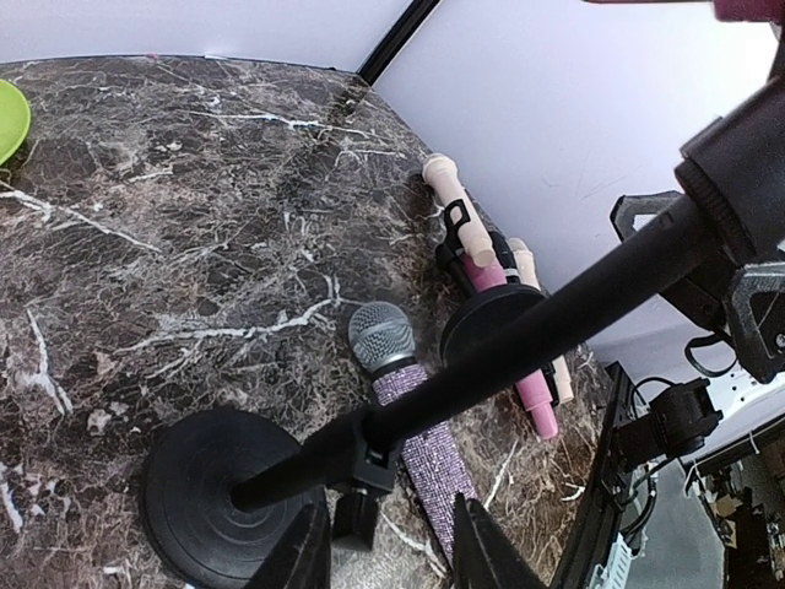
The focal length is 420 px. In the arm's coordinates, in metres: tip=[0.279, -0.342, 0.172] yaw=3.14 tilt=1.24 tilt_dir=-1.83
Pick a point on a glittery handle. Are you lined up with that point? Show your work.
Glittery handle: at (432, 457)
Spot straight below the gripper: (363, 527)
Error right in the picture ≈ 0.124 m
Error up in the picture ≈ 0.080 m
Picture right, in the arm's axes = (cos(yaw), sin(yaw)) = (cos(3.14), sin(3.14)) = (-1.000, 0.002)
Picture up, in the arm's axes = (-sin(yaw), cos(yaw)) = (-0.002, -1.000)
Move = error right · picture right + error up · picture up = 0.124 · (-1.000, 0.002) + 0.080 · (-0.002, -1.000) = (-0.124, -0.080) m
Goal = tip + move = (0.279, -0.342) + (-0.124, -0.080) = (0.155, -0.422) m
Distance to move = √((-0.124)² + (-0.080)²) = 0.148 m
Lined up (within 0.02 m)? 0.148 ≥ 0.02, so no
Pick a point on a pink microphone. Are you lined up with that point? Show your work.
Pink microphone: at (532, 389)
Spot straight below the gripper: (363, 527)
Error right in the picture ≈ 0.282 m
Error up in the picture ≈ 0.184 m
Picture right, in the arm's axes = (cos(yaw), sin(yaw)) = (cos(3.14), sin(3.14)) = (-1.000, 0.002)
Picture up, in the arm's axes = (-sin(yaw), cos(yaw)) = (-0.002, -1.000)
Move = error right · picture right + error up · picture up = 0.282 · (-1.000, 0.002) + 0.184 · (-0.002, -1.000) = (-0.282, -0.183) m
Goal = tip + move = (0.279, -0.342) + (-0.282, -0.183) = (-0.003, -0.525) m
Distance to move = √((-0.282)² + (-0.183)²) = 0.336 m
Lined up (within 0.02 m)? 0.336 ≥ 0.02, so no
